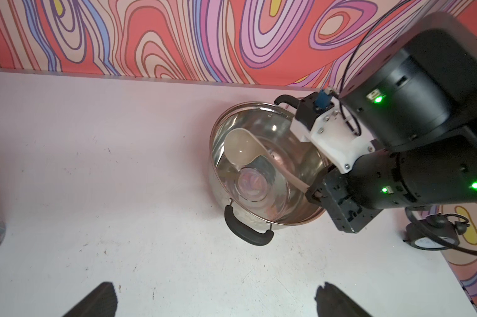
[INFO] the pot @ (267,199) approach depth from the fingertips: 36 centimetres
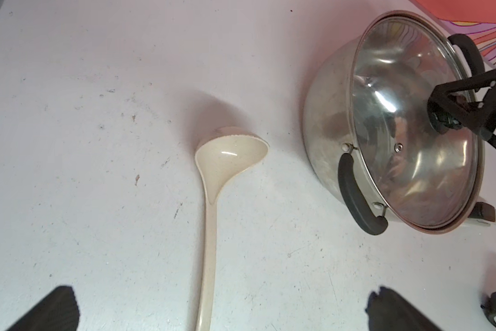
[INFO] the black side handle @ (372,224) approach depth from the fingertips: 17 centimetres
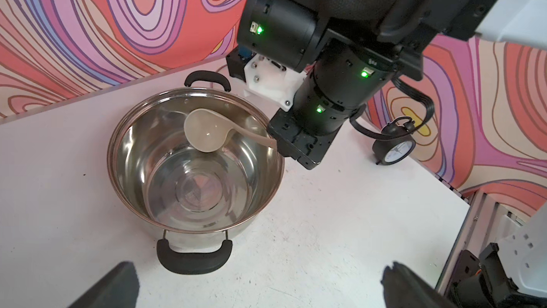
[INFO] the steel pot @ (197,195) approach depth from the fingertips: 31 centimetres
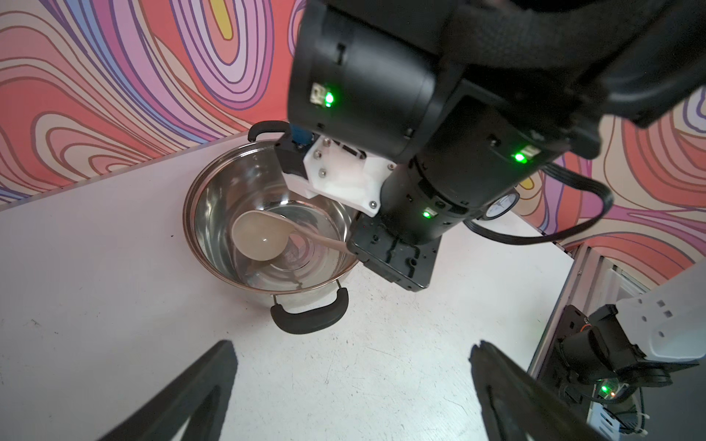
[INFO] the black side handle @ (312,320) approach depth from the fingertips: 12 centimetres
